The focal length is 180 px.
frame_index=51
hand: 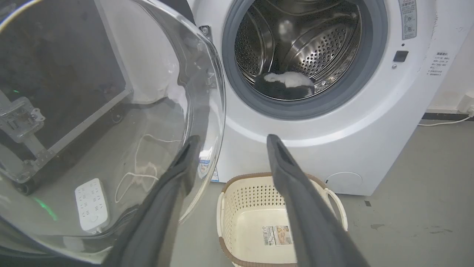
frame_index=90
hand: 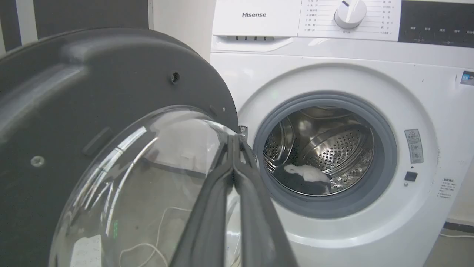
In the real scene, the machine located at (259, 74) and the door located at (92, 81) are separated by 33.0 centimeters, point to point.
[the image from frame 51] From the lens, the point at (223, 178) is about 66.1 centimeters away.
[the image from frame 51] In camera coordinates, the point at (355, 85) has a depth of 40.7 centimeters.
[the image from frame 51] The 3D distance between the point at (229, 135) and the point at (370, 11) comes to 41.2 centimeters.
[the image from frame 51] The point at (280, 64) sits 75.6 centimeters from the camera.
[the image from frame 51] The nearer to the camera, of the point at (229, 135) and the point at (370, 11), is the point at (370, 11).
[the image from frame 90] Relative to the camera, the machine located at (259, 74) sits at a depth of 42.2 centimeters.
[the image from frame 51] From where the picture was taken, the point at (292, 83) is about 58.9 centimeters away.
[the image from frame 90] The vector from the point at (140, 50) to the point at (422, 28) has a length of 49.7 centimeters.
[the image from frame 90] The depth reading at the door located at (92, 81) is 16.6 centimeters.
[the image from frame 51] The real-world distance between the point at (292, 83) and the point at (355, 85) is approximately 21.0 centimeters.
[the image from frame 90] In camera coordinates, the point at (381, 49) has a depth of 35.1 centimeters.
